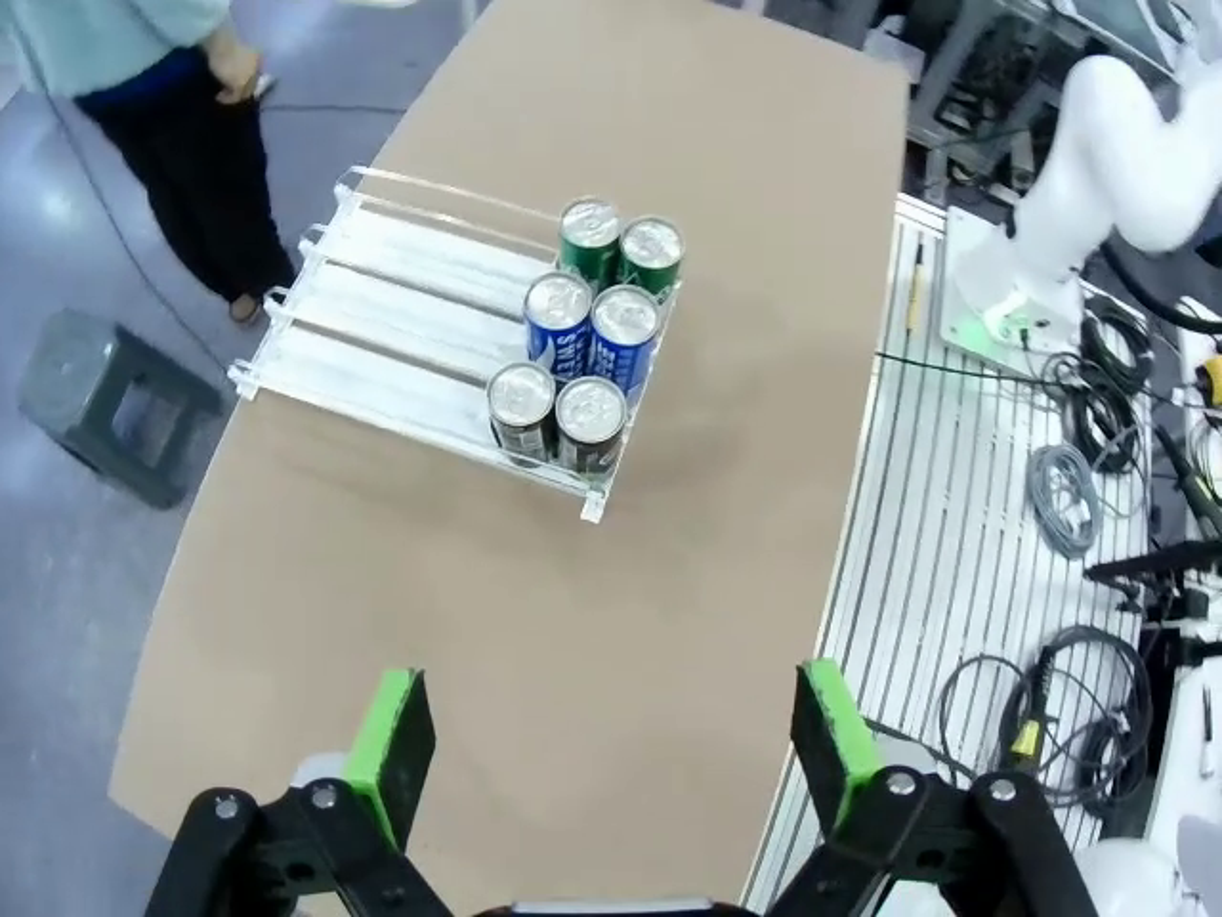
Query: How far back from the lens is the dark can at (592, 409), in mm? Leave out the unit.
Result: 503
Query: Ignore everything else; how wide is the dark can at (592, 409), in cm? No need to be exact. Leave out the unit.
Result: 5
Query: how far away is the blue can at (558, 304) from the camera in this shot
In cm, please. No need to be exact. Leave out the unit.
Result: 51
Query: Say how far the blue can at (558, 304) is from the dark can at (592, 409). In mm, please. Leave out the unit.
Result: 84
